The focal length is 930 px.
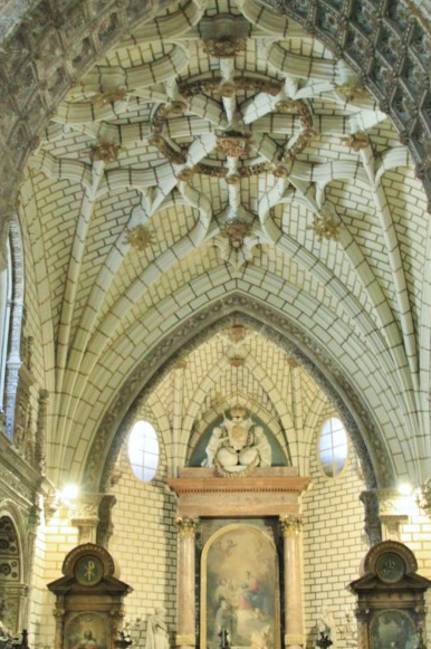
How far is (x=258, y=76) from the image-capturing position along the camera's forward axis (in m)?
13.4

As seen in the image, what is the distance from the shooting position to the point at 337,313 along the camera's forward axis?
17627mm

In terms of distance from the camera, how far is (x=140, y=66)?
12889mm

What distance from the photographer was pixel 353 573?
2006 centimetres

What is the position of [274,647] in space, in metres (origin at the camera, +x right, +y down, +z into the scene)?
(1.27, 7.02, 20.05)

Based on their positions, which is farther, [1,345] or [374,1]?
[1,345]

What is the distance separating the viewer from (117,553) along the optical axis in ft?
65.6

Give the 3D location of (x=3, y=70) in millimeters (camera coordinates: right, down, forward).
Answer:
(-1903, -2276, 8476)

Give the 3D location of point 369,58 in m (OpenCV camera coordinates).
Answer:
(1.57, -2.71, 9.59)

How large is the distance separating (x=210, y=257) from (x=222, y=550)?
6948mm

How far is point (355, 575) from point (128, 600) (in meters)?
4.92

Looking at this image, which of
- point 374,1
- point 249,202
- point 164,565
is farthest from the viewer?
point 164,565

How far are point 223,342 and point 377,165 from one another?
885 cm

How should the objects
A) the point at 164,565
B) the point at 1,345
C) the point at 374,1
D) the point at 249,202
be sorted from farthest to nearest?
the point at 164,565
the point at 249,202
the point at 1,345
the point at 374,1

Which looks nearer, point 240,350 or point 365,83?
point 365,83

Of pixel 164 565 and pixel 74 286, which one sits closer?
pixel 74 286

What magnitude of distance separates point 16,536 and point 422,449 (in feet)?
23.2

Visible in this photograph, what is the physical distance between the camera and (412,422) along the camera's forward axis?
1626cm

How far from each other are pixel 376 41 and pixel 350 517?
13.4 m

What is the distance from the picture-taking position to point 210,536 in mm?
20978

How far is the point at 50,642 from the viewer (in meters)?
15.6

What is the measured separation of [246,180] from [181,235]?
5.73ft

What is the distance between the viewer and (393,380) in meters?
16.6
